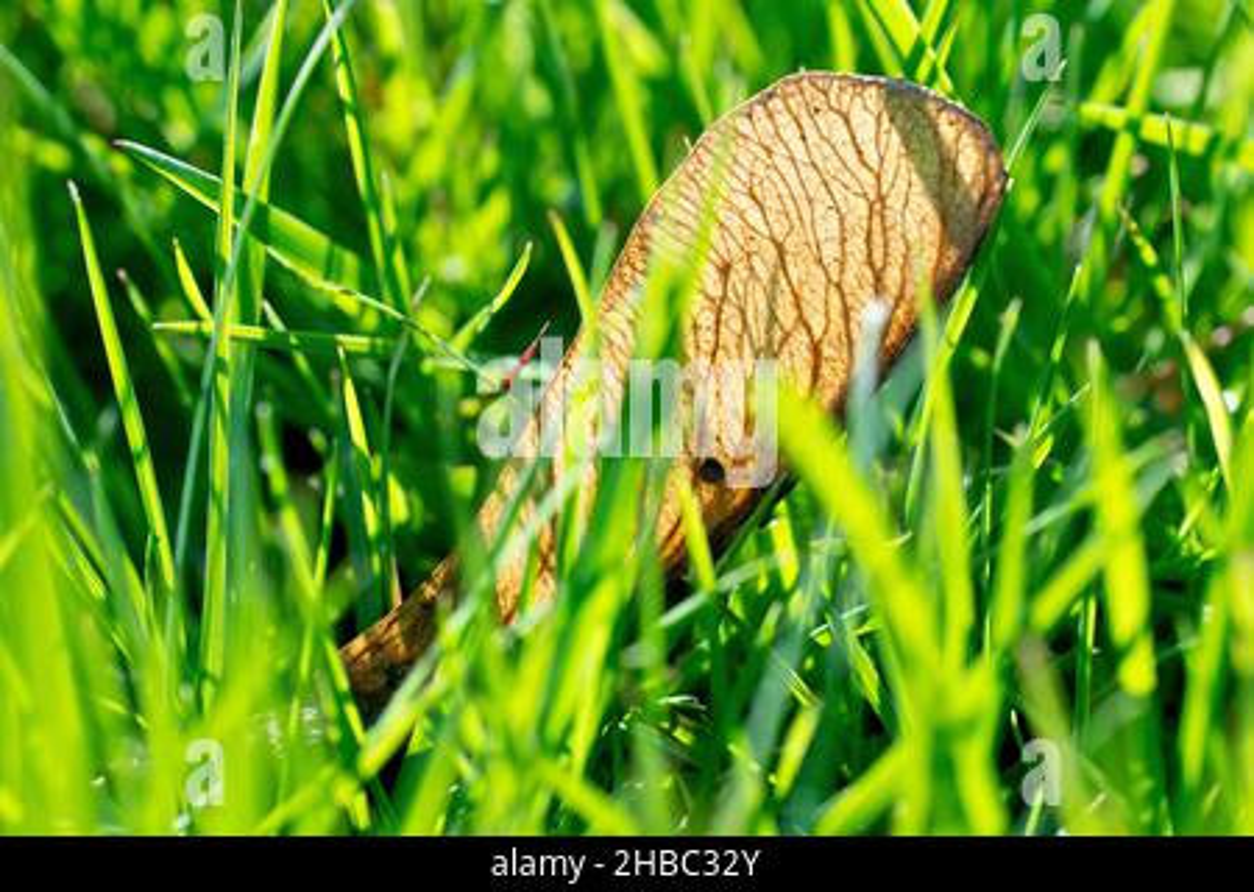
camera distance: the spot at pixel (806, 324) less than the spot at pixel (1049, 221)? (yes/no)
yes
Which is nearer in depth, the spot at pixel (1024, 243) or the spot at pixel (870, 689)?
the spot at pixel (870, 689)
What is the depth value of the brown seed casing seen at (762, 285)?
about 0.128 meters
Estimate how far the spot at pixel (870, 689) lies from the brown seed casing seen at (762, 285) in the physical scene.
about 0.020 meters
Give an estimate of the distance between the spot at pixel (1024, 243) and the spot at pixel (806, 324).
about 0.038 meters
